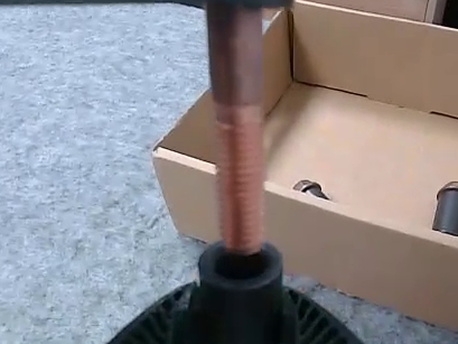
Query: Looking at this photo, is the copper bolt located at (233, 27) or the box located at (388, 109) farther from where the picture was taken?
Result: the box
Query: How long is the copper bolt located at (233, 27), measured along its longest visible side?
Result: Around 5.0 centimetres, longest side.
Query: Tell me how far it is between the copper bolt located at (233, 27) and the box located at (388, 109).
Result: Estimated: 32.1 centimetres.
